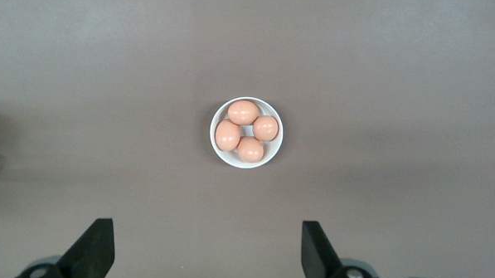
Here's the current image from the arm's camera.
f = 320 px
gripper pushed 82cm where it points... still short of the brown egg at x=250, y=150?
No
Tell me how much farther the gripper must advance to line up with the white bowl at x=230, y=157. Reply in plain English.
37.4cm in the pointing direction.
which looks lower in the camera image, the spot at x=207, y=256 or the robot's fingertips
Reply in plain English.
The spot at x=207, y=256 is lower in the camera image.
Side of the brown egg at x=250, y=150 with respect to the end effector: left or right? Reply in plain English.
Hmm, right.
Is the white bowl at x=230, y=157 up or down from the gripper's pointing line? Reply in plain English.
It's down.
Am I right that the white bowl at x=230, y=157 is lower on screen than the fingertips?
No.
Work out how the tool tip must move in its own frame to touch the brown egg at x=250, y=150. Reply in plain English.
The gripper should go 4.5cm to the right, 4.6cm down and 35.6cm forward.
